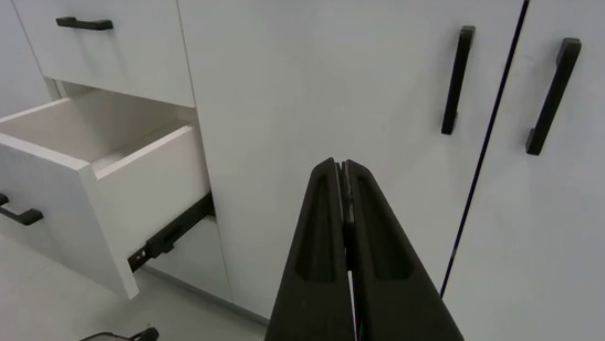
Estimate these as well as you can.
How far off is point x=601, y=334 from whoever took this picture? Reply in plain English.
47 centimetres or so.

How far off is point x=536, y=138 from whoever took this picture? Reply in plain English.
36 centimetres or so.

How far off is point x=587, y=18 from whoever took this picture? Reply in plain English.
31 centimetres or so.

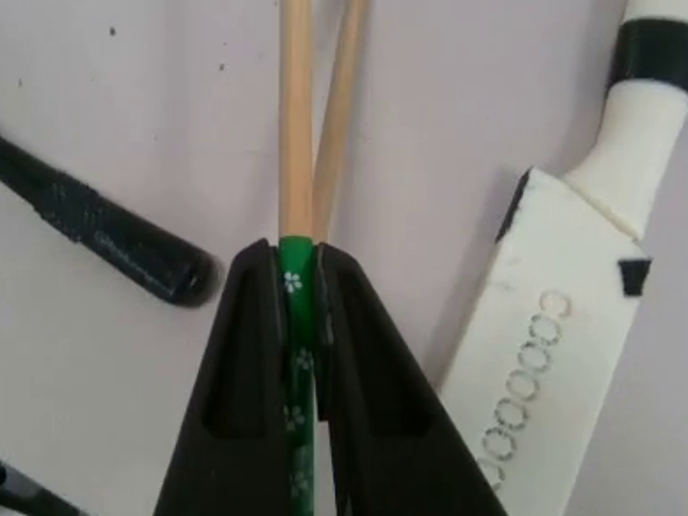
How far off is point x=506, y=0 from whoever took this picture? Reply in plain English.
25 centimetres or so.

How far off is point x=70, y=54 from whoever took this picture? Reply in plain English.
20 centimetres or so.

How far off is point x=298, y=243 from whoever took this picture? Reply in plain English.
12 centimetres or so.

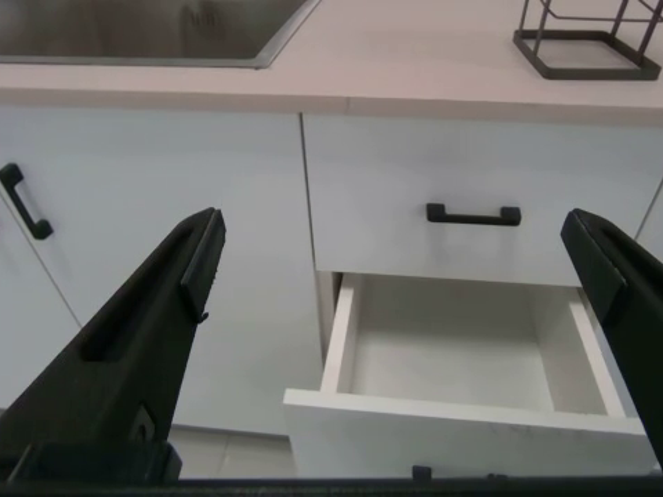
How far off is point x=459, y=180 from whoever took this picture? Reply in plain English.
49 centimetres or so.

How far off is point x=0, y=35 from whoever took this picture? Reply in plain English.
91 centimetres or so.

How far off is point x=341, y=380 from whoever took this picture? Reply in plain English.
55 centimetres or so.

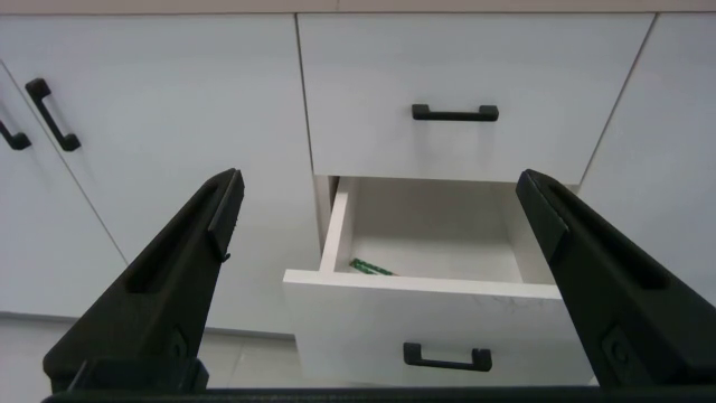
How far off is point x=361, y=373 from whoever took this picture? Reply in plain English.
49 centimetres or so.

How far off is point x=401, y=297 from whoever took this picture? Reply in plain English.
39 centimetres or so.

How far off is point x=399, y=231 from whoever took this picture? Reply in plain English.
70 centimetres or so.

